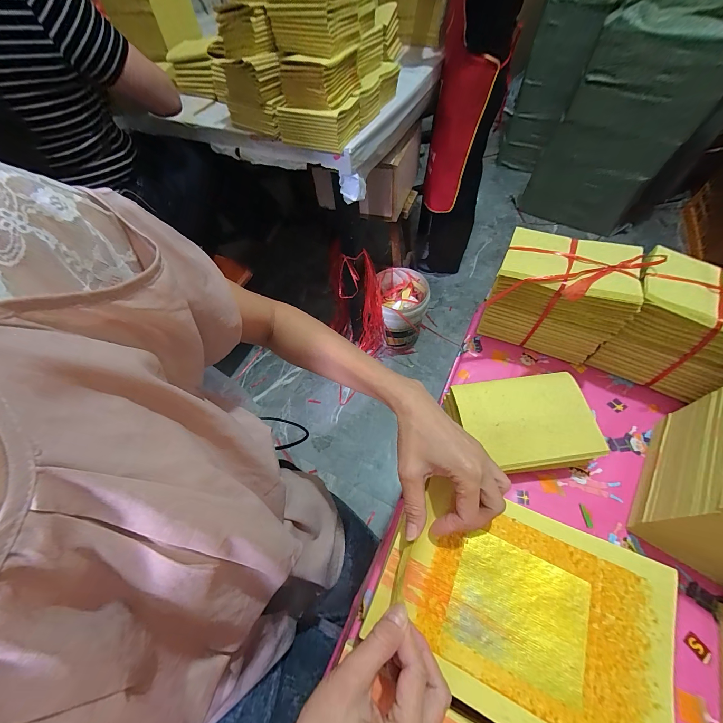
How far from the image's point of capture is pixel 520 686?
245 mm

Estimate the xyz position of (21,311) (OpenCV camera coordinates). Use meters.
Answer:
(-0.169, -0.025, 0.153)

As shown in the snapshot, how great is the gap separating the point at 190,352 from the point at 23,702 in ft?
0.634

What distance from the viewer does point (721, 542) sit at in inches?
11.75

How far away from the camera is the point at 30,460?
5.48 inches

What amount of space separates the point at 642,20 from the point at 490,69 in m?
0.601

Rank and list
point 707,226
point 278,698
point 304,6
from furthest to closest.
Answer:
point 707,226, point 304,6, point 278,698

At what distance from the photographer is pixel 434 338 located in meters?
1.431

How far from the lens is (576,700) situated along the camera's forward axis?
23.8 cm

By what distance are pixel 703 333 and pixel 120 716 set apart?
2.002 feet

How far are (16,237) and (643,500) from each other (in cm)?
58.7

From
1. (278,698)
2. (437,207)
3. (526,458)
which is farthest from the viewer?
(437,207)

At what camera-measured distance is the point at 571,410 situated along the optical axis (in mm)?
384

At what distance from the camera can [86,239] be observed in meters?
0.185

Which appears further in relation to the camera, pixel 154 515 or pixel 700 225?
pixel 700 225

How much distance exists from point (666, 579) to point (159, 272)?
0.469 metres

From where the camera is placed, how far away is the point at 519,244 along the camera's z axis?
448 millimetres

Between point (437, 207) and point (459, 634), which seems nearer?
point (459, 634)

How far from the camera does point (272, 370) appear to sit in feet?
4.550

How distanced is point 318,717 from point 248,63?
3.386 feet

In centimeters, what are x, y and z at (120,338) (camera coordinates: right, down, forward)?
(-15.5, -1.5, 19.8)

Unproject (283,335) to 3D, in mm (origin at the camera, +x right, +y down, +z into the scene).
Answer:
(-92, -31, 364)

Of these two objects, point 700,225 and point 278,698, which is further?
point 700,225
